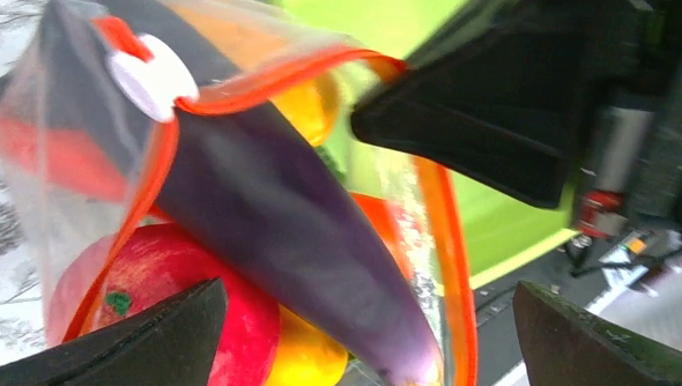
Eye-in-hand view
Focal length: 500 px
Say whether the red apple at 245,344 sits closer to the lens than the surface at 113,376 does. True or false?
false
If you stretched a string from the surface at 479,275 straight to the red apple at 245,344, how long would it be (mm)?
about 210 millimeters
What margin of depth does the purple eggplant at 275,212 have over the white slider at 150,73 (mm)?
about 32 millimeters
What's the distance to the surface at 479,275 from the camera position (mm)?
about 336 millimeters
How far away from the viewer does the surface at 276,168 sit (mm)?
about 143 millimeters
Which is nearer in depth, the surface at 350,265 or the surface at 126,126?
the surface at 126,126
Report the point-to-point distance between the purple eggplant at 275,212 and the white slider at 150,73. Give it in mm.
about 50 millimeters
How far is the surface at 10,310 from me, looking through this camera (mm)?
about 305 millimeters
